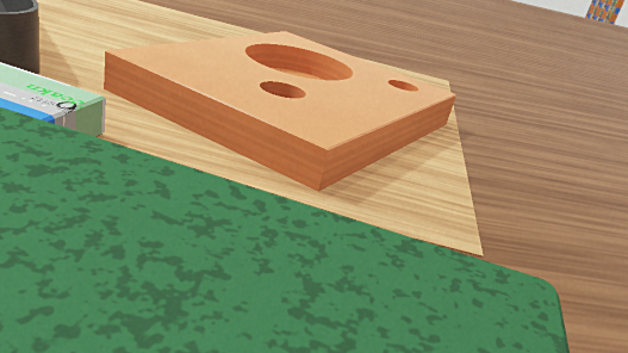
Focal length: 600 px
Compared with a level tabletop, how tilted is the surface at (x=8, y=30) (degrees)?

90°

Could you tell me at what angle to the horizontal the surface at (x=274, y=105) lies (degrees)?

0°

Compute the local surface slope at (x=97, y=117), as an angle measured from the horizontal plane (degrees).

90°

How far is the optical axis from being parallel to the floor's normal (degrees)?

66°

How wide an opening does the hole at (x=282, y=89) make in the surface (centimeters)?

1.7 cm

